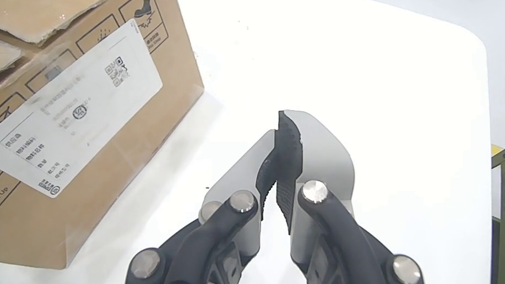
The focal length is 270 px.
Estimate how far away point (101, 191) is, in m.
0.238
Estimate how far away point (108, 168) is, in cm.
23.5
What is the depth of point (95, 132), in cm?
20.6
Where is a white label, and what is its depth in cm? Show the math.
Location: (67, 105)
Edge pixels: (10, 175), (149, 54)
Apparent size = sqrt((149 - 10)**2 + (175 - 54)**2) = 184 px
Actual size ~ 12.7 cm
Depth = focal length * actual size / apparent size = 270 * 12.7 / 184 = 18.6 cm
